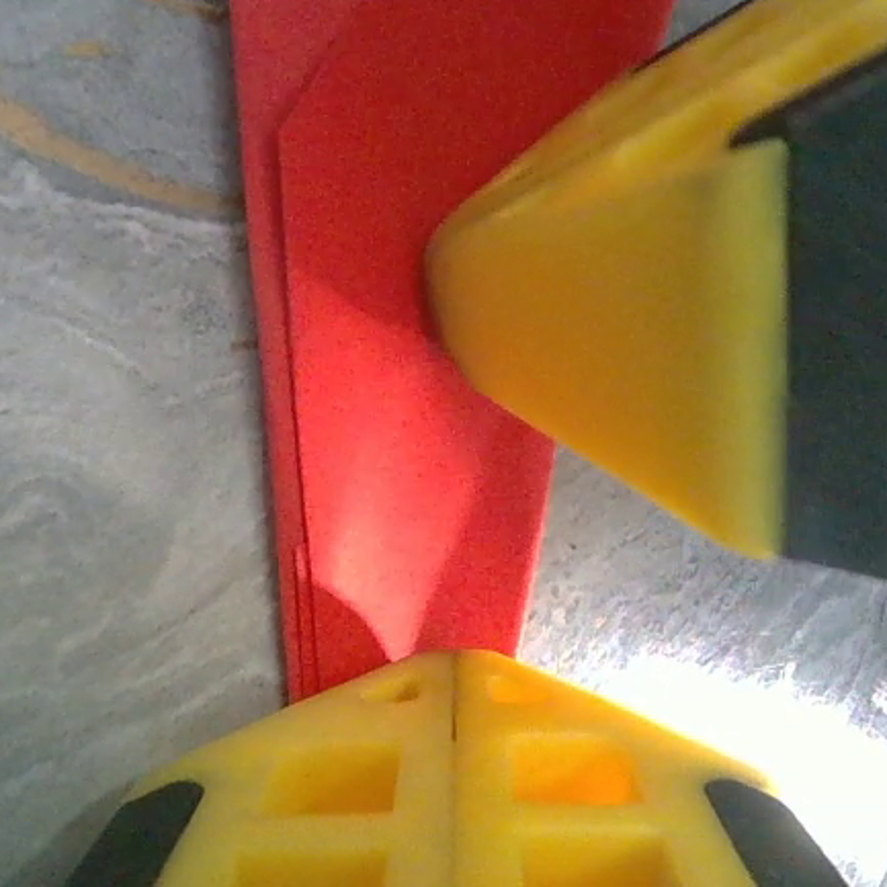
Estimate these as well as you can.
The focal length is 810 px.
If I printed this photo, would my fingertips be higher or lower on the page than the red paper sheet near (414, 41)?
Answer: lower
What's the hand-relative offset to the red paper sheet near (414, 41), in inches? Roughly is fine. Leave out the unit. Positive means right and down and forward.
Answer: [+0, -3, +1]
